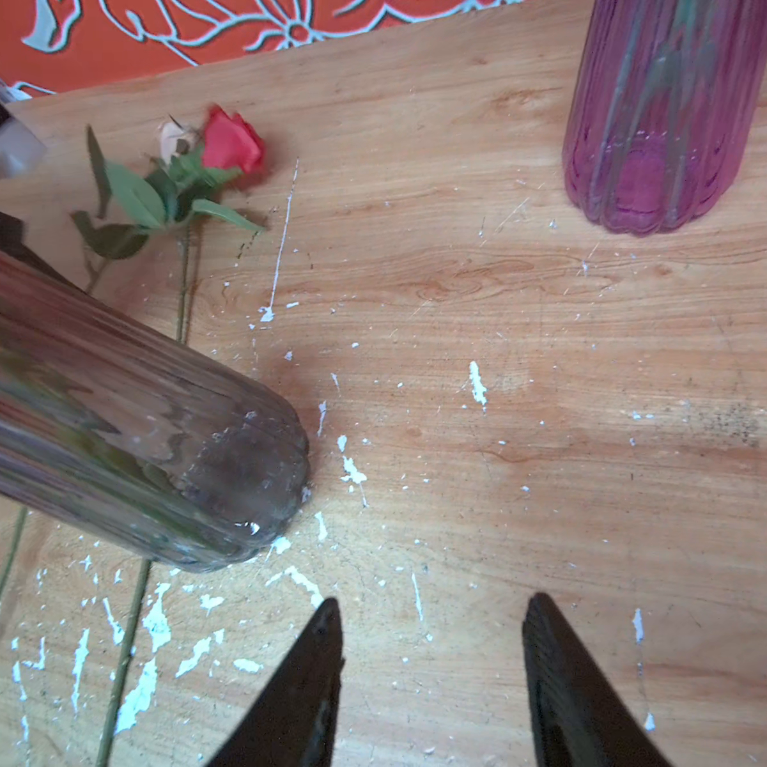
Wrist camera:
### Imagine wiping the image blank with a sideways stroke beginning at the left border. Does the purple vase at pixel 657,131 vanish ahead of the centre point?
No.

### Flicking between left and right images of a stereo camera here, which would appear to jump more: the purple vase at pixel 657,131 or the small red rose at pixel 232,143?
The purple vase.

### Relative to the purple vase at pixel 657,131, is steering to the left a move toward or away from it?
Away from.

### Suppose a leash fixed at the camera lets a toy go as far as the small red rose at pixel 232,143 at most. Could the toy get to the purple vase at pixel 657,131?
Yes.

